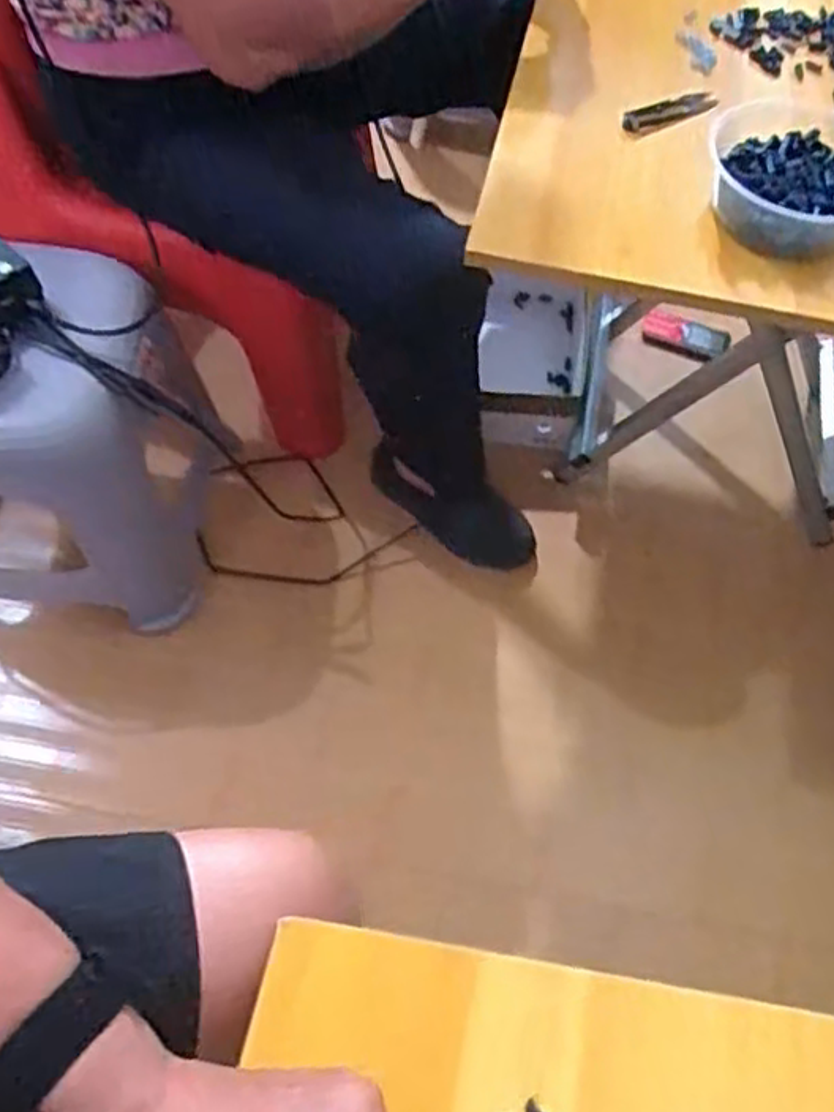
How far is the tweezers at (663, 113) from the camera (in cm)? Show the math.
Edges: (621, 127), (716, 97)
Physical size parallel to the image plane: about 8.8 cm
Size in pixels = sqrt((716 - 621)^2 + (127 - 97)^2) = 100 px
Focal length: about 930 px
Depth = focal length * physical size / size in pixels = 930 * 8.8 / 100 = 81.8 cm
